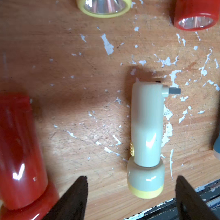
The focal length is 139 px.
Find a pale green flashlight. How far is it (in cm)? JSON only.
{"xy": [146, 121], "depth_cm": 14.9}
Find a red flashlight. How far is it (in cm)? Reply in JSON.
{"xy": [7, 147], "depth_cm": 10.8}
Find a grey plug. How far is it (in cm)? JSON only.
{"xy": [173, 91], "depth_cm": 15.2}
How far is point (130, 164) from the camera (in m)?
0.16
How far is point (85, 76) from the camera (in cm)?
14.6
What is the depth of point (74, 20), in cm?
13.2
